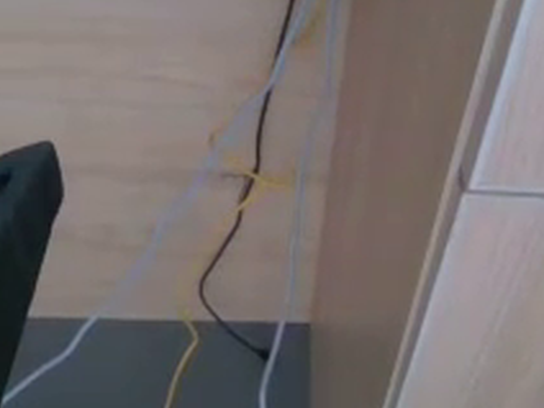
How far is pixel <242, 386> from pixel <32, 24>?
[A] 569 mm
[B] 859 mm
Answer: A
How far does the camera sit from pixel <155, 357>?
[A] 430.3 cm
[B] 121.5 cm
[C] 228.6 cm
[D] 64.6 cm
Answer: B
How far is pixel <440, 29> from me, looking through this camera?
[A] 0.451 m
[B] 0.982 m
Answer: A
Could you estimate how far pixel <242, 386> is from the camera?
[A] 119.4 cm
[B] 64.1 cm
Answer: A
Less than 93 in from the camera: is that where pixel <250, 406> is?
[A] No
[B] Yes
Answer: B
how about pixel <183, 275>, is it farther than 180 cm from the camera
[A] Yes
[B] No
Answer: B
